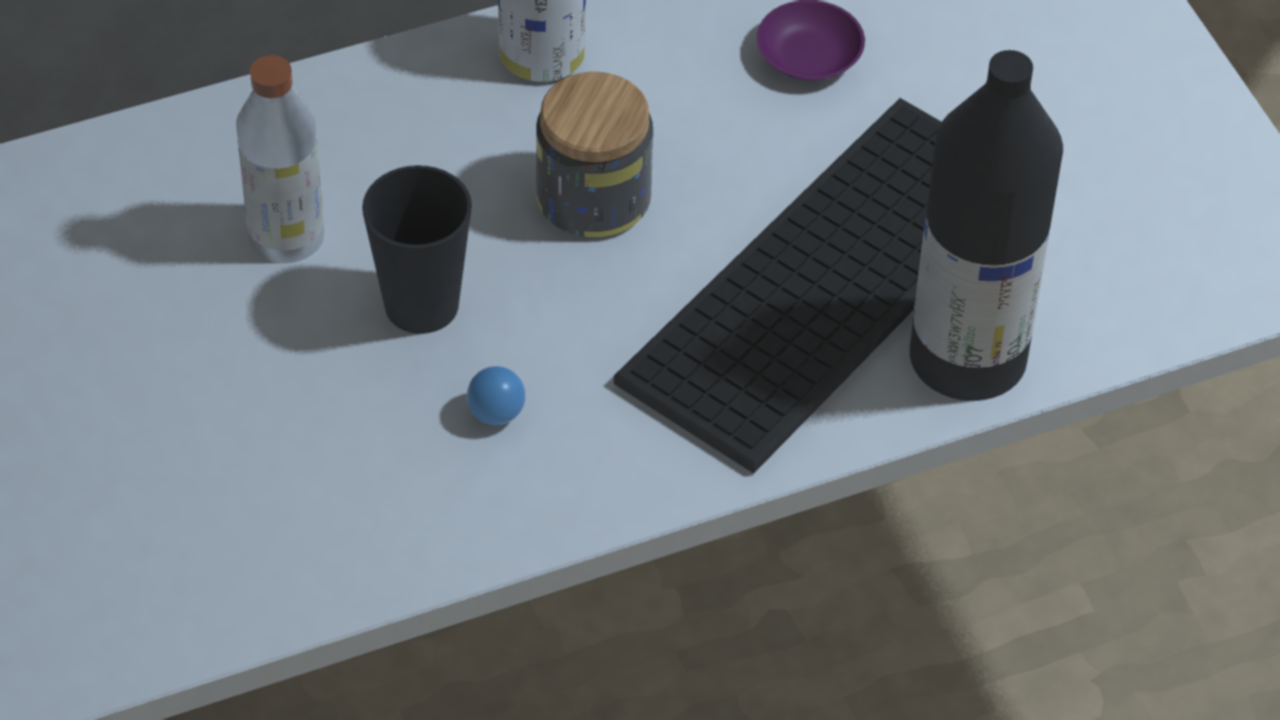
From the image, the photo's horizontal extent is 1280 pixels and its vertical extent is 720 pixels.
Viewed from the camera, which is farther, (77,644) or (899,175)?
(899,175)

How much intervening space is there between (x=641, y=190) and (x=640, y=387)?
17.1 cm

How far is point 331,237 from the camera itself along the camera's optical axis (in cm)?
263.5

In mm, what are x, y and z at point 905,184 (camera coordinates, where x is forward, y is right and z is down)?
(2656, 203, -134)

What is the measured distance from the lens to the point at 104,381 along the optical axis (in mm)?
2545

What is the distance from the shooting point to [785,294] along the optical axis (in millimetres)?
2587

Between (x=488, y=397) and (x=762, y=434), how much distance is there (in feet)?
0.653

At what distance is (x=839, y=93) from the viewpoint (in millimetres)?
2737

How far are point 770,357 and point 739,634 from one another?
2.157 feet

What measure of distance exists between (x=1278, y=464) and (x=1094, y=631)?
0.888 ft

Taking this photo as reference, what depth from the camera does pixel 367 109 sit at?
271.7 cm

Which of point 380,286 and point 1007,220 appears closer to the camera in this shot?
point 1007,220

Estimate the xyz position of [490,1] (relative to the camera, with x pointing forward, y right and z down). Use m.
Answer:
(3.023, -0.130, -0.312)

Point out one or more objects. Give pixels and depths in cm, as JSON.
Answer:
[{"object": "bottle", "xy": [279, 166], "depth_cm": 253.3}]

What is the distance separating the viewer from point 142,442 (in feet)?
8.240

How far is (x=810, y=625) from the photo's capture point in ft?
10.393

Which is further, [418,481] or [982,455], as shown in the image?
[982,455]

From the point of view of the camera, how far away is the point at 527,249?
263.1 cm
